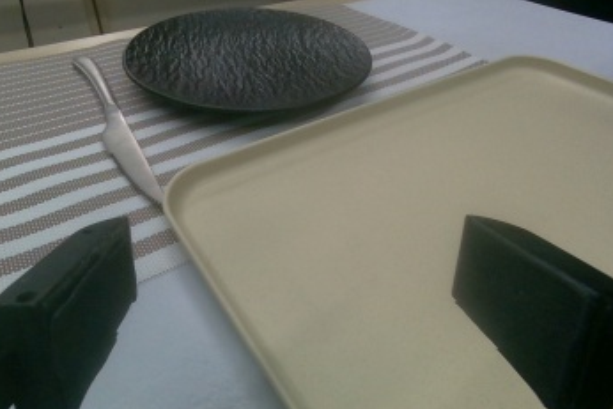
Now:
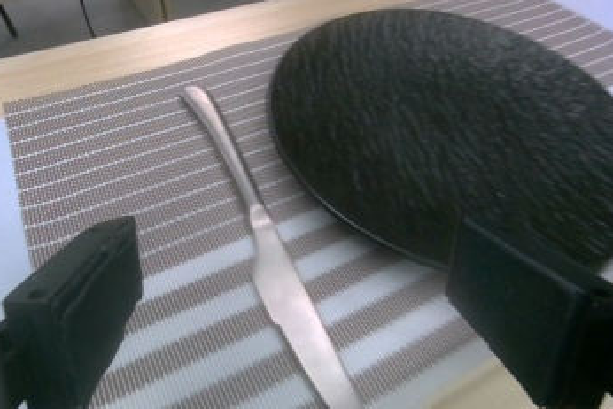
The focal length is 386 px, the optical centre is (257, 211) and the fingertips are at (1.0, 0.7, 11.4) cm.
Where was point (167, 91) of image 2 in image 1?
[65, 62]
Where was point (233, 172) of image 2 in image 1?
[101, 94]
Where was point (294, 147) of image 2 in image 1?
[138, 69]
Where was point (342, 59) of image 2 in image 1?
[188, 35]
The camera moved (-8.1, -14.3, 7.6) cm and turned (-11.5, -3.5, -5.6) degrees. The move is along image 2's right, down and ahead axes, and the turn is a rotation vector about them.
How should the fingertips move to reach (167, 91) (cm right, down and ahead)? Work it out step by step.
Same point in image 1: (65, 62)
Lens distortion: small
With the camera's turn undone = (65, 62) rotated by (11.5, 3.5, 5.6) degrees = (95, -49)
Disparity in y = -49 - 91 = -140 px
Pixels from centre = -49 - 211 = -260 px
Depth = (focal length · move down - pixels from centre · move ahead) / disparity = (386 · (-14.3) - (-260) · 7.6) / (-140) = (-5519.8 - (-1976)) / (-140) = -3543.8 / (-140) = 25.3 cm
Right of the camera = (x - centre x) · depth / focal length = (167 - 257) · 25.3 / 386 = -5.9 cm
Down from the camera = (y - centre y) · depth / focal length = (91 - 211) · 25.3 / 386 = -7.9 cm
Offset = (right, down, depth) - fingertips = (-5.9, -7.9, 25.3) - (1.0, 0.7, 11.4) = (-6.9, -8.6, 13.9) cm
Is that point where the fingertips would close? no
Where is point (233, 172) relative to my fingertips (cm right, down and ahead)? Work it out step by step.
Same point in image 1: (101, 94)
Lens distortion: small
With the camera's turn undone = (101, 94) rotated by (11.5, 3.5, 5.6) degrees = (132, -9)
Disparity in y = -9 - 172 = -181 px
Pixels from centre = -9 - 211 = -220 px
Depth = (focal length · move down - pixels from centre · move ahead) / disparity = (386 · (-14.3) - (-220) · 7.6) / (-181) = (-5519.8 - (-1672)) / (-181) = -3847.8 / (-181) = 21.3 cm
Right of the camera = (x - centre x) · depth / focal length = (233 - 257) · 21.3 / 386 = -1.3 cm
Down from the camera = (y - centre y) · depth / focal length = (172 - 211) · 21.3 / 386 = -2.2 cm
Offset = (right, down, depth) - fingertips = (-1.3, -2.2, 21.3) - (1.0, 0.7, 11.4) = (-2.3, -2.9, 9.9) cm
Is that point where the fingertips would close? no
